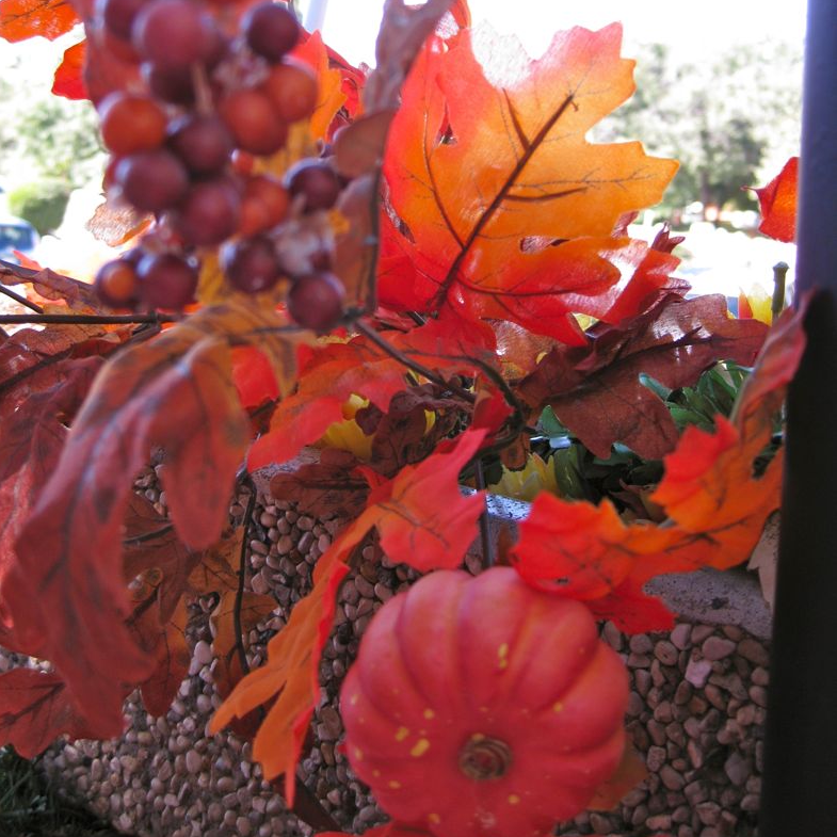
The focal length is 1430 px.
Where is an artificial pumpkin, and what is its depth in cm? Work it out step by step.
Pixel: (484, 707)
Endpoints: (343, 685), (622, 733)
Size in pixels = sqrt((622 - 343)^2 + (733 - 685)^2) = 283 px
Actual size ≈ 7.6 cm
Distance = focal length * actual size / size in pixels = 1430 * 7.6 / 283 = 38.4 cm
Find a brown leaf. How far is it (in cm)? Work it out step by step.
Pixel: (630, 355)
Endpoints: (535, 409), (755, 320)
Size in pixels = sqrt((755 - 535)^2 + (409 - 320)^2) = 237 px
Actual size ≈ 8.1 cm
Distance = focal length * actual size / size in pixels = 1430 * 8.1 / 237 = 48.9 cm
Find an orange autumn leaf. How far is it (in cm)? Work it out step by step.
Pixel: (99, 493)
Endpoints: (52, 661), (237, 296)
Size in pixels = sqrt((237 - 52)^2 + (661 - 296)^2) = 409 px
Actual size ≈ 9.1 cm
Distance = focal length * actual size / size in pixels = 1430 * 9.1 / 409 = 31.8 cm
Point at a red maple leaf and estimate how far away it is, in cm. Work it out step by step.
Pixel: (298, 647)
Endpoints: (254, 755), (479, 430)
Size in pixels = sqrt((479 - 254)^2 + (755 - 430)^2) = 395 px
Actual size ≈ 11.3 cm
Distance = focal length * actual size / size in pixels = 1430 * 11.3 / 395 = 40.9 cm
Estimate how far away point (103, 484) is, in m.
0.304
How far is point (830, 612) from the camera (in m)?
0.397
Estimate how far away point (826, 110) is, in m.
0.397
